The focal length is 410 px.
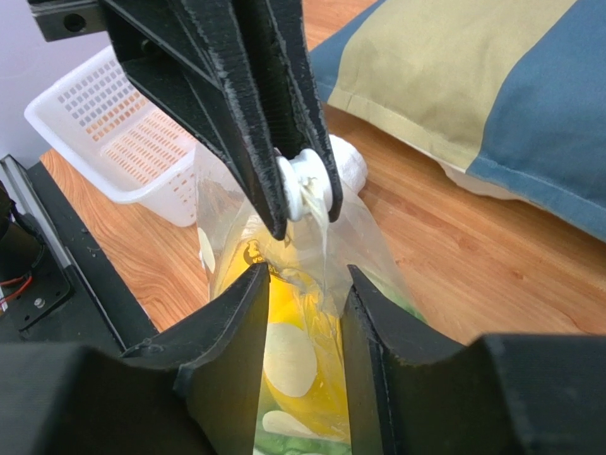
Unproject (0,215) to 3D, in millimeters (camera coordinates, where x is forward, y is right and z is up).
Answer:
(449, -337, 14)

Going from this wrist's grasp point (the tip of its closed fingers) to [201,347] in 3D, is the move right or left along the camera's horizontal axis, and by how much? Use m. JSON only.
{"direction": "left", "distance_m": 0.018}

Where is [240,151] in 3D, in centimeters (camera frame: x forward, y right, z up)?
(10.2, -1.6, 1.9)

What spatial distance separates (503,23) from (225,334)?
361 millimetres

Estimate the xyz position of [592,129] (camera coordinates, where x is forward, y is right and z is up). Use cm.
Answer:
(27.3, 19.6, 6.6)

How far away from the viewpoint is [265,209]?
0.333 feet

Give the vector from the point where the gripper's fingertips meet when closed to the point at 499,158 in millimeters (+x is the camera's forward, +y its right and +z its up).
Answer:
(195, 168, 75)

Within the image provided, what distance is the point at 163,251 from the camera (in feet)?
1.56

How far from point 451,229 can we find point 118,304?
362mm

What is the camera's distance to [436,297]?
356 millimetres

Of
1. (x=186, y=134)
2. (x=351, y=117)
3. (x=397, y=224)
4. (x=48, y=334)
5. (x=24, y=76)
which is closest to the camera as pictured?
(x=397, y=224)

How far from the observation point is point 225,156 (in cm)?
11.4

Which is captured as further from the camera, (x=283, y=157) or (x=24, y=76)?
(x=24, y=76)

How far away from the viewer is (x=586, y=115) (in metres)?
0.28

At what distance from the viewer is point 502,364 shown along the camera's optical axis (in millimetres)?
33

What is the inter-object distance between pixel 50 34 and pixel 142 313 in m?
0.36

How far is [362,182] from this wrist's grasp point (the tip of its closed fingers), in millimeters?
284

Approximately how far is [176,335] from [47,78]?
0.78 meters

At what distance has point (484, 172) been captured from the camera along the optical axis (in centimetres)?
35.0

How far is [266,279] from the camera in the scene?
0.431 feet

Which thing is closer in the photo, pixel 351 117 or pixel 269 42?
pixel 269 42

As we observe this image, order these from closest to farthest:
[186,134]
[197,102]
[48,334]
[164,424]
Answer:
[164,424]
[197,102]
[48,334]
[186,134]

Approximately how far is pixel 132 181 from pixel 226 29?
53.1 cm

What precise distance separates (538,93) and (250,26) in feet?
0.94

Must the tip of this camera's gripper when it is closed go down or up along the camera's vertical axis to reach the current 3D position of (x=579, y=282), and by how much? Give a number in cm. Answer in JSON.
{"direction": "down", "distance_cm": 2.9}

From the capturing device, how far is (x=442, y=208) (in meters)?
0.41
